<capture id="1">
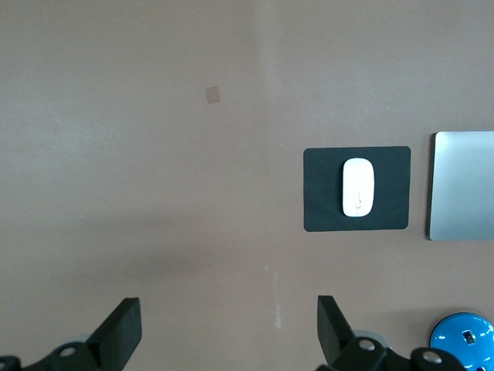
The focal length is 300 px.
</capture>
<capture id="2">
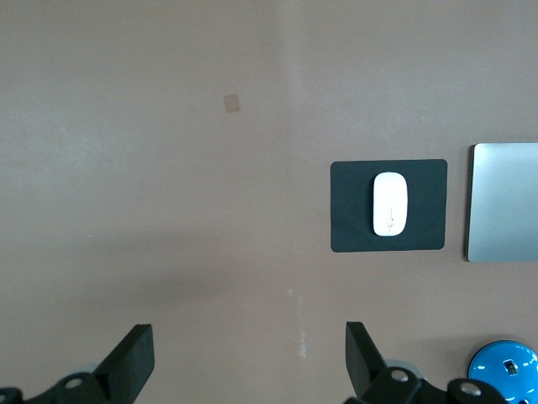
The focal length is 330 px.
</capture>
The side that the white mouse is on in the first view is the right.
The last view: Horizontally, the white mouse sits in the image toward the right.
